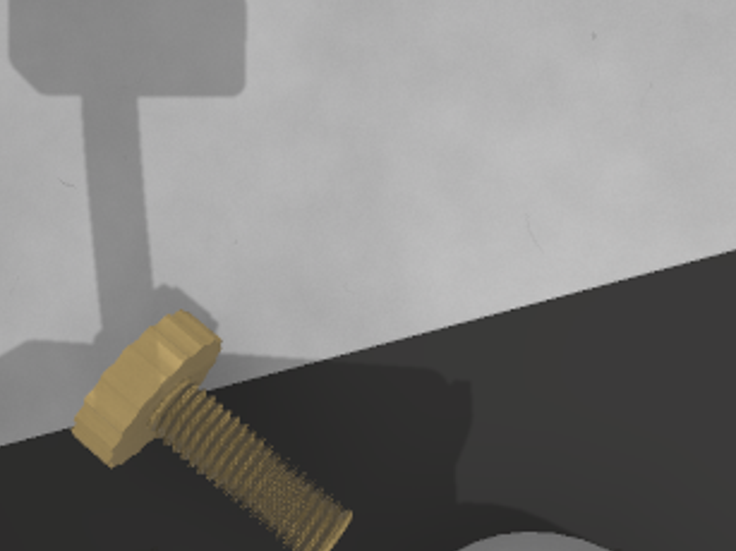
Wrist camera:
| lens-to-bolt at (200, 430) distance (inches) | 8 |
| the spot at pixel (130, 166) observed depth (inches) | 9 |
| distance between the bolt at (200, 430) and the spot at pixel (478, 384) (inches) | 3 |
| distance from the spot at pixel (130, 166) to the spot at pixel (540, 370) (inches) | 6 |
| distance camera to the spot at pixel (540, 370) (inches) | 9 |
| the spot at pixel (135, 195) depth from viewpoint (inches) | 9 |
